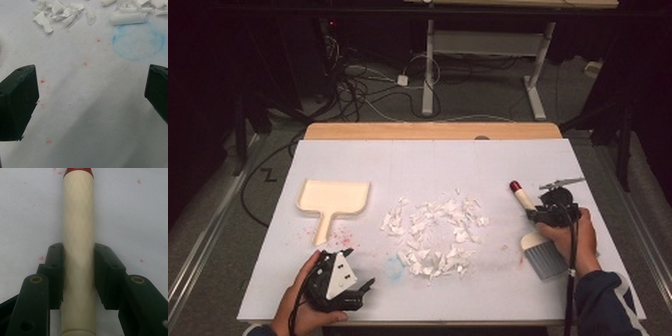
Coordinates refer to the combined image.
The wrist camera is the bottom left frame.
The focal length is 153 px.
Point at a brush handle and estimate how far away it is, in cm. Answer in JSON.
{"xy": [78, 220], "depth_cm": 9.3}
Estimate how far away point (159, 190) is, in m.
0.133
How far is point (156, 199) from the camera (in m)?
0.130
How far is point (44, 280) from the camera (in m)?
0.070
